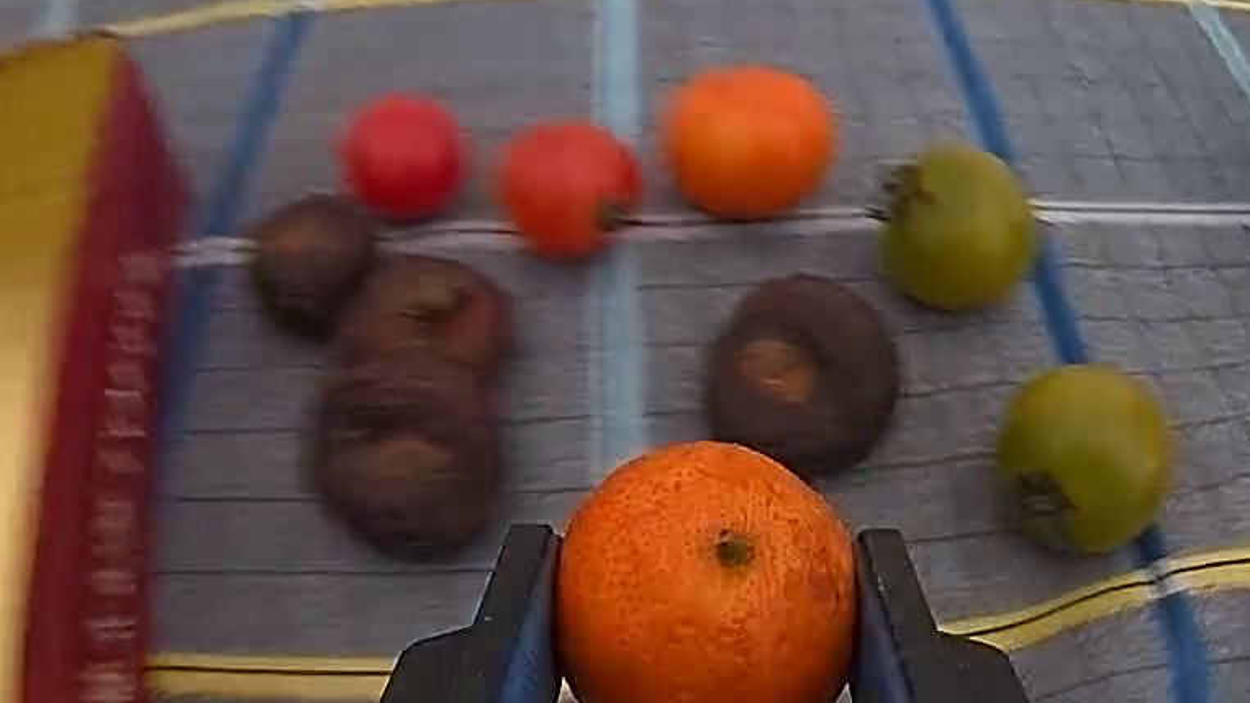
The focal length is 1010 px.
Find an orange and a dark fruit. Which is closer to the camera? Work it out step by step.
Orange: pixel (708, 584), depth ≈ 9.6 cm
Dark fruit: pixel (798, 369), depth ≈ 19.2 cm
Comparison: 9.6 < 19.2
Answer: orange
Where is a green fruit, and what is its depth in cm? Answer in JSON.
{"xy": [1082, 451], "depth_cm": 17.4}
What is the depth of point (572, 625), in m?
0.100
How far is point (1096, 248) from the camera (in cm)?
24.7
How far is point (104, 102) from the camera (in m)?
0.193
